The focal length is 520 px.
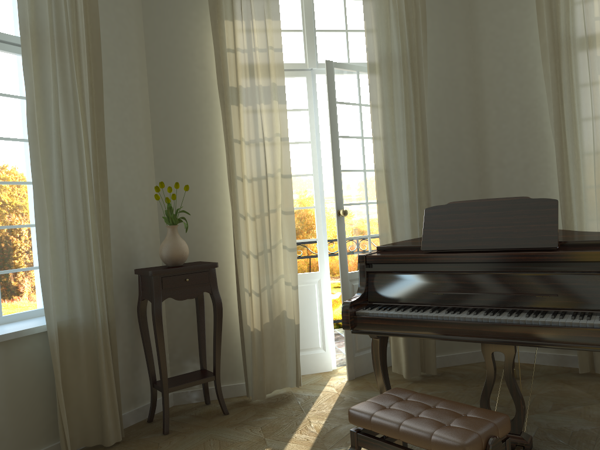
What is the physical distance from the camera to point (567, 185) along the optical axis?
161 inches

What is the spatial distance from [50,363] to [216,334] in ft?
3.58

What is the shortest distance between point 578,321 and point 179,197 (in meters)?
2.89

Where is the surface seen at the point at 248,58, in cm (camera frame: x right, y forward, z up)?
(-40, 400, 128)

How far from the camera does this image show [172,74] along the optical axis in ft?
13.4

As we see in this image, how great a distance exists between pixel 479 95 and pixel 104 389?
3812 mm

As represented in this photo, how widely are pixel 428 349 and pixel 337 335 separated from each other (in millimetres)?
1819

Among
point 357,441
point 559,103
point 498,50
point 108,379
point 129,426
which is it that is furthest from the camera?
point 498,50

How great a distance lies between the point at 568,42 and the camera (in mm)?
4058

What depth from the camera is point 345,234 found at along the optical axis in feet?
14.5

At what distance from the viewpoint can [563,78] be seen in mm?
4102

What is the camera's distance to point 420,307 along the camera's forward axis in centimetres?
289

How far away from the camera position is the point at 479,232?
2.85m

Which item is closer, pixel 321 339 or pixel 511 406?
pixel 511 406

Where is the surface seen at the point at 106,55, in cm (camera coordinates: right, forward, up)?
(-139, 373, 121)

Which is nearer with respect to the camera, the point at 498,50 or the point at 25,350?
the point at 25,350

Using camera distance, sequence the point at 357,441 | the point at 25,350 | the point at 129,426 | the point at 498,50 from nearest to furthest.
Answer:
the point at 357,441 → the point at 25,350 → the point at 129,426 → the point at 498,50

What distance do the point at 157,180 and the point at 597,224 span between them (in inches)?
134

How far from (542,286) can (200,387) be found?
271 cm

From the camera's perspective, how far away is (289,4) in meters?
4.59

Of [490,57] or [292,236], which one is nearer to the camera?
[292,236]

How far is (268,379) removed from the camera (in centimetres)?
411

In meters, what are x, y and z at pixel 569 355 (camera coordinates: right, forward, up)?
(2.24, 4.31, -1.08)
